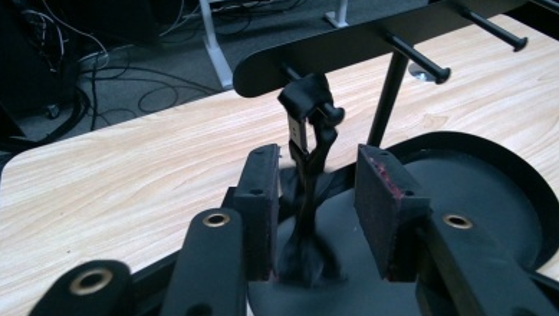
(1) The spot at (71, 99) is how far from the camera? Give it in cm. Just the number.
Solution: 134.9
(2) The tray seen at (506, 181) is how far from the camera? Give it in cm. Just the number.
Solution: 32.0
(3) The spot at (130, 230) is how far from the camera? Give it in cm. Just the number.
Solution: 30.3
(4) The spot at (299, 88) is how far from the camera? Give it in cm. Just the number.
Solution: 12.7
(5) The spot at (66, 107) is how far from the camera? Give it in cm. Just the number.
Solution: 136.6
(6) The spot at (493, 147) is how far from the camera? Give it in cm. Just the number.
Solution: 31.8
